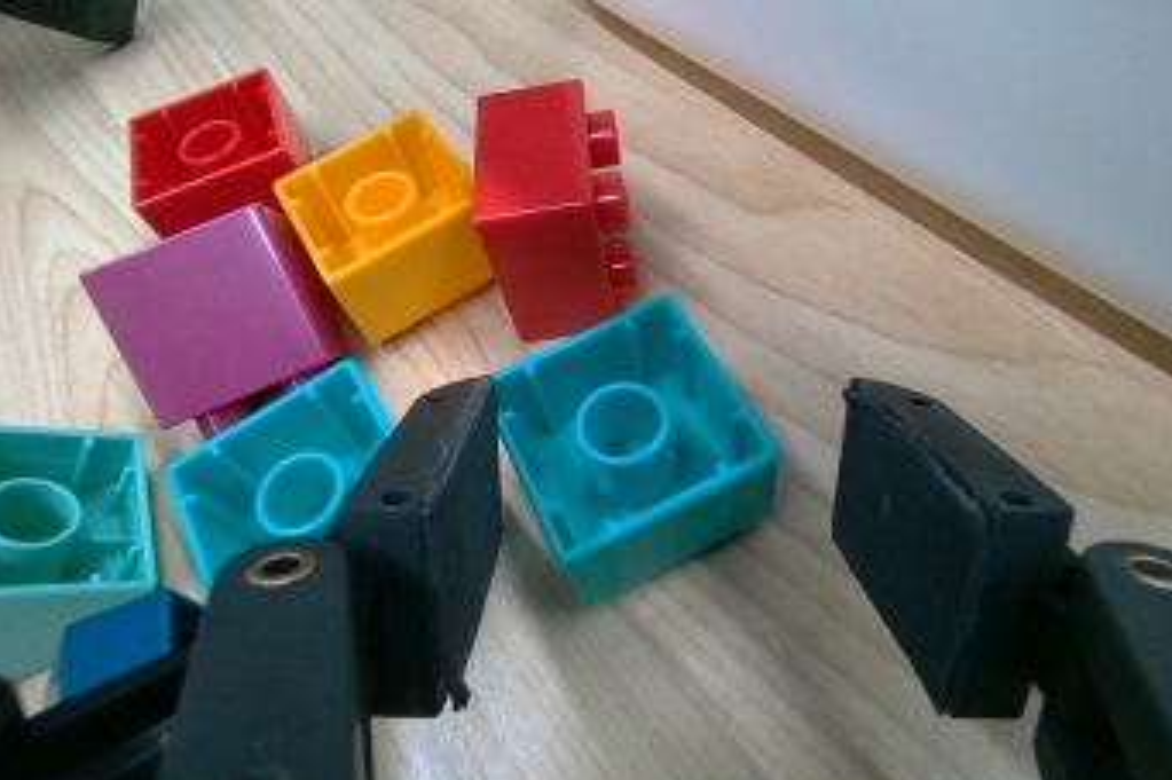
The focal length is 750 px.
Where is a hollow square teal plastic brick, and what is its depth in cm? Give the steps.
Location: (620, 410)
Edge pixels: (582, 335), (691, 553)
Apparent span = sqrt((691 - 582)^2 + (553 - 335)^2) = 244 px
Physical span ≈ 3.6 cm
Depth = focal length * physical span / apparent span = 750 * 3.6 / 244 = 11.1 cm
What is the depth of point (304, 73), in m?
0.200
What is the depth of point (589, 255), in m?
0.121
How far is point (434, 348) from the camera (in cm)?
14.3
